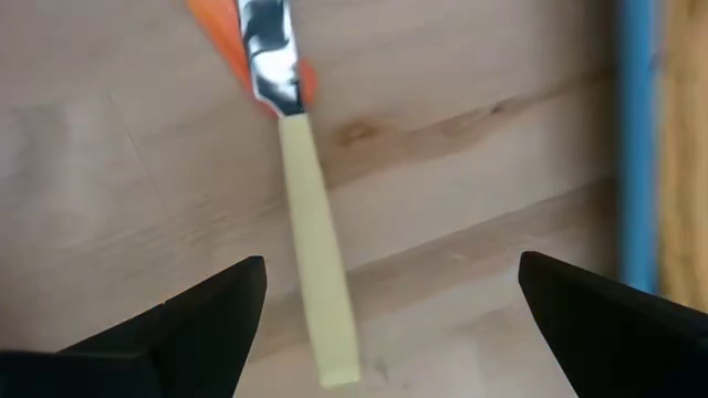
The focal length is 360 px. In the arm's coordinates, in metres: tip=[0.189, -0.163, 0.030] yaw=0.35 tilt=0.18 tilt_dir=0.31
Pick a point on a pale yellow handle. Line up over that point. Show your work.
Pale yellow handle: pixel (305, 211)
Where the gripper would land: (355, 199)
Error right in the picture ≈ -0.024 m
Error up in the picture ≈ 0.002 m
Picture right, in the arm's axes = (cos(yaw), sin(yaw)) = (cos(0.35), sin(0.35)) = (0.939, 0.343)
Picture up, in the arm's axes = (-sin(yaw), cos(yaw)) = (-0.343, 0.939)
Move = error right × picture right + error up × picture up = -0.024 × (0.939, 0.343) + 0.002 × (-0.343, 0.939) = (-0.023, -0.006) m
New position = tip + move = (0.189, -0.163) + (-0.023, -0.006) = (0.166, -0.169) m
Length of the move = √((-0.023)² + (-0.006)²) = 0.024 m
Lined up before moving (within 0.02 m)? 0.024 ≥ 0.02, so no
